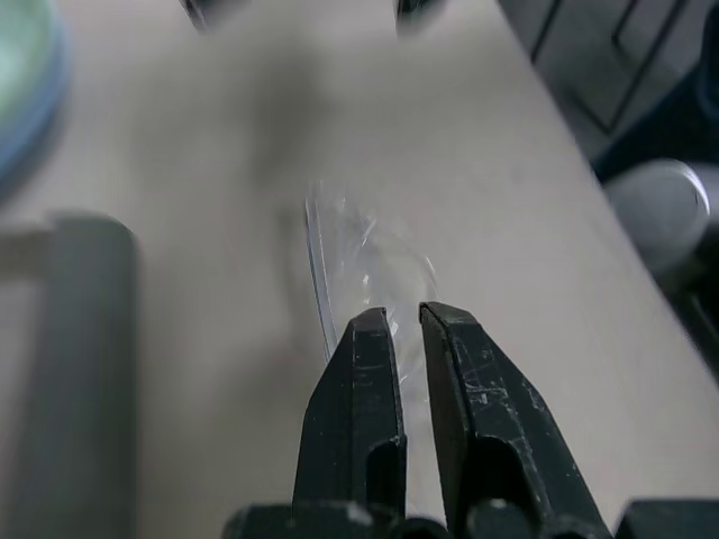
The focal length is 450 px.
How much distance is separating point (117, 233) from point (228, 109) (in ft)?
0.271

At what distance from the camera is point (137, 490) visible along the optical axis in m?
0.125

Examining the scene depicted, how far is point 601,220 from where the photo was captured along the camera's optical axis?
0.572ft

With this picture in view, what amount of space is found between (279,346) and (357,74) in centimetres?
14.0

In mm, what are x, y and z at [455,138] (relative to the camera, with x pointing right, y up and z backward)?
(42, 59, -194)

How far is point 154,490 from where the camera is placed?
12.6cm

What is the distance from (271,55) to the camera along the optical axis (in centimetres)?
22.0

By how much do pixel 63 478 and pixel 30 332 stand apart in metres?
0.047

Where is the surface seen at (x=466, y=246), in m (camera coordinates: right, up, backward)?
(0.040, 0.010, -0.168)

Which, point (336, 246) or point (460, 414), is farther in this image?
point (336, 246)

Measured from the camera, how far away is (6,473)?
0.384 feet

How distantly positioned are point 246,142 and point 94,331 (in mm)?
102

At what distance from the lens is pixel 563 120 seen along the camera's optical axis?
200 millimetres

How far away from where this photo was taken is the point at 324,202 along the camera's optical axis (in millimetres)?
178

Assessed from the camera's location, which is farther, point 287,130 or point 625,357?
point 287,130

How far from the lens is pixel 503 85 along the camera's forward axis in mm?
211

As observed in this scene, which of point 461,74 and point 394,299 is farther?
point 461,74

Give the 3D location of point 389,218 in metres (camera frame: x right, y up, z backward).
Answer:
(0.011, 0.021, -0.174)

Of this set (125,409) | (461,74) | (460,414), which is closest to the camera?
(460,414)

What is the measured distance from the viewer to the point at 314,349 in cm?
14.9

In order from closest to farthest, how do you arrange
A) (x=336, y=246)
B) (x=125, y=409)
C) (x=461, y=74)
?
(x=125, y=409), (x=336, y=246), (x=461, y=74)

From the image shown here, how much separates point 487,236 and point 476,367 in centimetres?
10.6

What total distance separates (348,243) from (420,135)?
0.064 m
